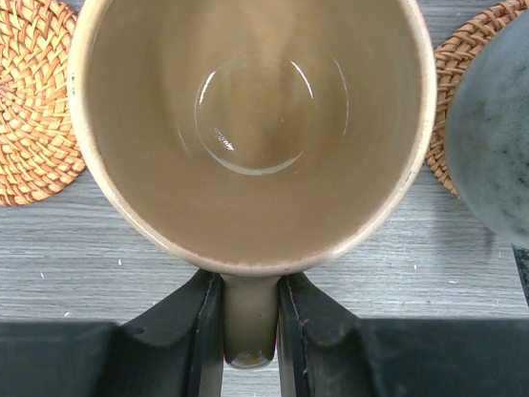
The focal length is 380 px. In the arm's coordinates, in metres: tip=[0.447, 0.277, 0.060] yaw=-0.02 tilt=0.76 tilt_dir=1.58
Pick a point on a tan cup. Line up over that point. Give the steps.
Tan cup: pixel (254, 116)
Going straight down, the gripper lands at: (251, 261)
Offset right in the picture ≈ 0.002 m
Offset up in the picture ≈ 0.058 m
Picture right, in the arm's axes = (cos(yaw), sin(yaw)) = (cos(-0.02), sin(-0.02)) = (1.000, -0.020)
Picture up, in the arm's axes = (-sin(yaw), cos(yaw)) = (0.020, 1.000)
Move = offset right × picture right + offset up × picture up = 0.002 × (1.000, -0.020) + 0.058 × (0.020, 1.000) = (0.003, 0.058) m
Goal = tip + move = (0.447, 0.277) + (0.003, 0.058) = (0.450, 0.335) m
Length of the move = √(0.003² + 0.058²) = 0.058 m
Already lined up (within 0.02 m)? 0.058 ≥ 0.02, so no
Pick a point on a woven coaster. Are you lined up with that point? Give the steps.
Woven coaster: pixel (18, 155)
Going straight down, the gripper lands at: (251, 261)
Offset right in the picture ≈ -0.114 m
Offset up in the picture ≈ 0.045 m
Picture right, in the arm's axes = (cos(yaw), sin(yaw)) = (cos(-0.02), sin(-0.02)) = (1.000, -0.020)
Picture up, in the arm's axes = (-sin(yaw), cos(yaw)) = (0.020, 1.000)
Move = offset right × picture right + offset up × picture up = -0.114 × (1.000, -0.020) + 0.045 × (0.020, 1.000) = (-0.113, 0.047) m
Goal = tip + move = (0.447, 0.277) + (-0.113, 0.047) = (0.334, 0.324) m
Length of the move = √((-0.113)² + 0.047²) = 0.122 m
Lined up (within 0.02 m)? 0.122 ≥ 0.02, so no
